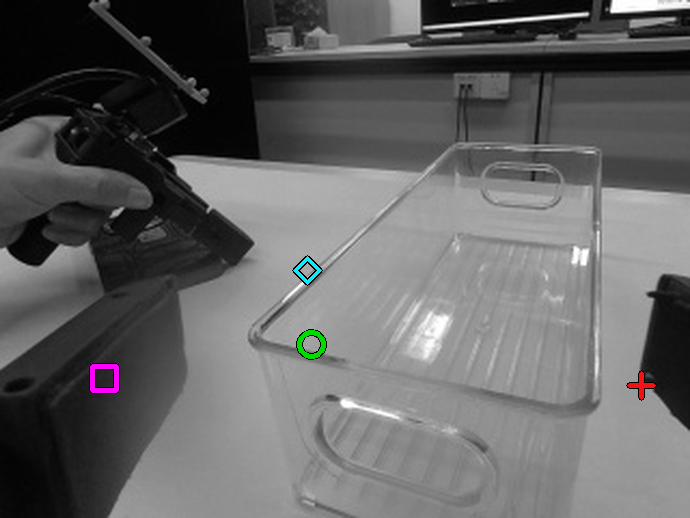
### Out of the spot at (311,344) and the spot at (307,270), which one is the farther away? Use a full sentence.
In terms of distance to the camera, between the spot at (311,344) and the spot at (307,270) the larger belongs to the spot at (307,270).

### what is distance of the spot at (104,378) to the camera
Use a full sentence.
Along the camera's viewing axis, the spot at (104,378) is 6.6 cm out.

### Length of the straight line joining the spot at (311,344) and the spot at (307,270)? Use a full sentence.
The real-world distance between the spot at (311,344) and the spot at (307,270) is approximately 16.5 cm.

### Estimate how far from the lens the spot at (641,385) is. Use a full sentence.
The camera sees the spot at (641,385) at a depth of 21.0 cm.

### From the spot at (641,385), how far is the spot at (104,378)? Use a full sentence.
The Euclidean distance from the spot at (641,385) to the spot at (104,378) measures 22.7 cm.

